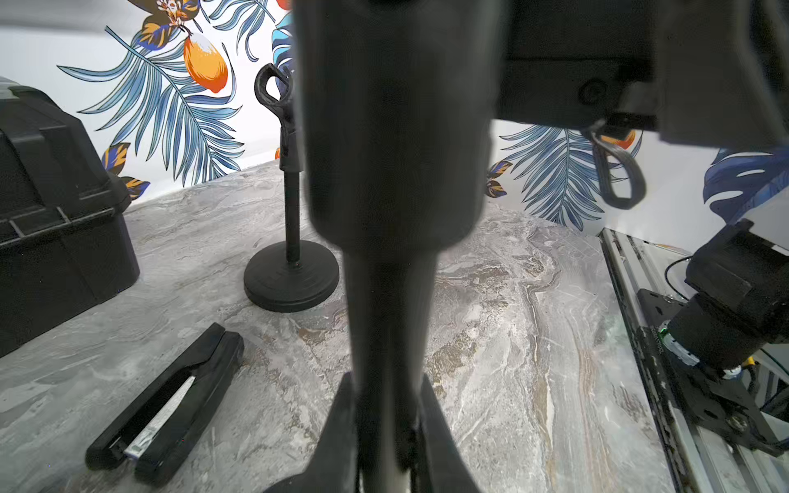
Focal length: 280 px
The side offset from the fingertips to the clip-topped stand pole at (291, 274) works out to 118 millimeters to the left.
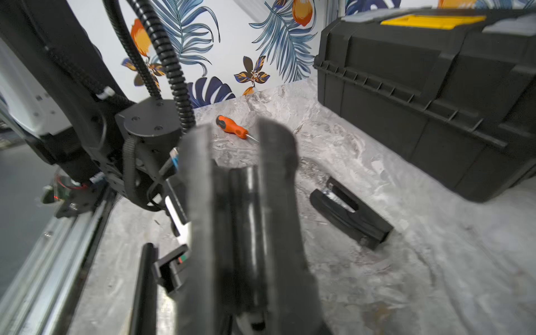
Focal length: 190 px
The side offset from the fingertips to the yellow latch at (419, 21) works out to 257 millimeters to the right.
